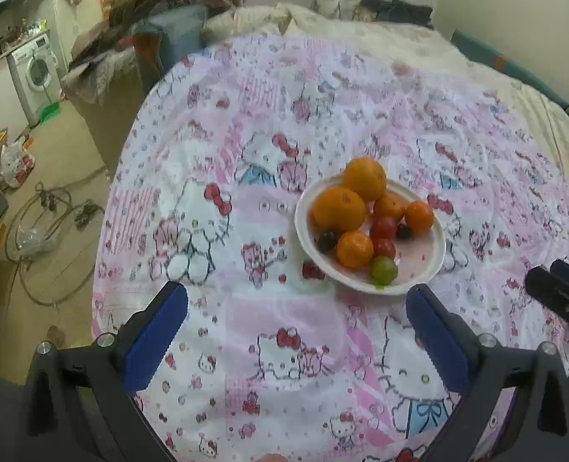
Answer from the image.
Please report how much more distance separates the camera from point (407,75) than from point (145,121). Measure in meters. around 0.206 metres
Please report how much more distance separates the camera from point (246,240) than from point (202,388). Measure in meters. around 0.104 metres
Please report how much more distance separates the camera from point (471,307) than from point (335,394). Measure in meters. around 0.051 metres
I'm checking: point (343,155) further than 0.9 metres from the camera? no
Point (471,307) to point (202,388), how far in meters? around 0.316 metres
